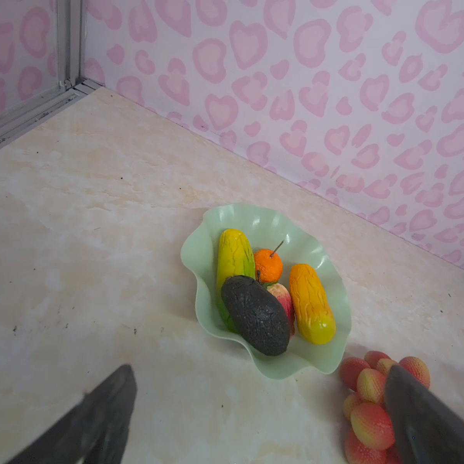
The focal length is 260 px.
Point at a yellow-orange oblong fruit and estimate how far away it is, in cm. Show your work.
Location: (315, 318)
Edges: (301, 264), (321, 344)
Span in the image = sqrt((321 - 301)^2 + (344 - 264)^2) = 82 px
Physical span ≈ 10.1 cm
Distance = focal length * physical span / span in the image = 260 * 10.1 / 82 = 32.0 cm
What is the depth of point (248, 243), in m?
0.360
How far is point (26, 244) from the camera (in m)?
0.272
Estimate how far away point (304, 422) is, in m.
0.289
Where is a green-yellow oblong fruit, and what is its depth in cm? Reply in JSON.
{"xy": [235, 263], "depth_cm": 32.2}
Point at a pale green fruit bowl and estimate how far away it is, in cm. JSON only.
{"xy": [266, 227], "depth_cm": 40.0}
